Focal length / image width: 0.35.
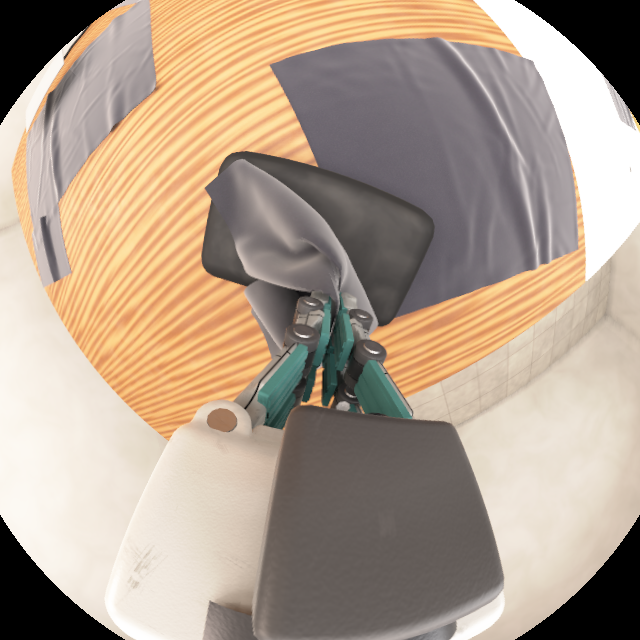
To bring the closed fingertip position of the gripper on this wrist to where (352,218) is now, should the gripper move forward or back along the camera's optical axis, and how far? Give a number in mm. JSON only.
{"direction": "forward", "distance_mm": 60}

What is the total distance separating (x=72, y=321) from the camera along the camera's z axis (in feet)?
1.258

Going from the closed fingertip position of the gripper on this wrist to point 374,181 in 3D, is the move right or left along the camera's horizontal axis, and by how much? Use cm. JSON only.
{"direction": "right", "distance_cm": 6.8}

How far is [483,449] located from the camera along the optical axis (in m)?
1.319

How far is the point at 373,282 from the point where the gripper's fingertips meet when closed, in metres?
0.117

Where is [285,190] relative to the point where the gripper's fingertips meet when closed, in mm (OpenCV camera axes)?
(-32, -113, 12)

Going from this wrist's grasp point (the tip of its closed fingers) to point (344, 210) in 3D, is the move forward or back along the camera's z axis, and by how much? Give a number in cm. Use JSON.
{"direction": "forward", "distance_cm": 5.6}

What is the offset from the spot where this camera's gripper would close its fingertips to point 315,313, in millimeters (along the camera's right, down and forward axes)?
(-7, -12, -33)

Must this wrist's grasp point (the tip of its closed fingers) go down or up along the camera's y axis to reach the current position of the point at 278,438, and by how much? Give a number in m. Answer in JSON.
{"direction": "down", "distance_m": 0.022}

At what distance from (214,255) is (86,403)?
151.3 centimetres

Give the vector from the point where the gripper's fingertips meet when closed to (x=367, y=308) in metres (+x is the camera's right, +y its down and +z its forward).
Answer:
(0.041, -0.019, 0.063)

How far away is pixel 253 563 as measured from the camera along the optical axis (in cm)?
2.0

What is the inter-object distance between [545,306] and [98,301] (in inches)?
40.56

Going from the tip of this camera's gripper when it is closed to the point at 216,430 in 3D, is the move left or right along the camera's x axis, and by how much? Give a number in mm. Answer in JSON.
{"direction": "left", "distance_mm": 28}

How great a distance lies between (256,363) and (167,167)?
37.9cm

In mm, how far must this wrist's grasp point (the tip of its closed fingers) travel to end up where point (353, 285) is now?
50

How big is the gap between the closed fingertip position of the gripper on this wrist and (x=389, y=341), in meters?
0.252

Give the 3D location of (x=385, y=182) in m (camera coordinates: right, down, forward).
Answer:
(0.088, -0.184, 0.255)

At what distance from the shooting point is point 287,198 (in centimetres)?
15.7

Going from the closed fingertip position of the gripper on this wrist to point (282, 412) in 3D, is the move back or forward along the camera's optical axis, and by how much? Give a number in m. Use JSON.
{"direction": "back", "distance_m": 0.060}
